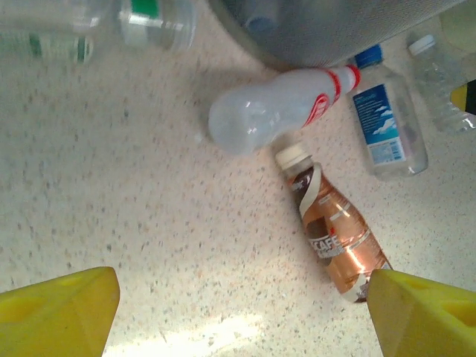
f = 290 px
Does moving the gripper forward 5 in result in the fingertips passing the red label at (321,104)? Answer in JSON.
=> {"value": false}
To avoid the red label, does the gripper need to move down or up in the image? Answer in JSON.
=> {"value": "down"}
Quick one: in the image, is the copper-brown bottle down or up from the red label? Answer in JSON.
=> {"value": "down"}
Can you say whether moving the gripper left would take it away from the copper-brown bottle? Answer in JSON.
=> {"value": true}
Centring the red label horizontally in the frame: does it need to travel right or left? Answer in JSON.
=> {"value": "left"}
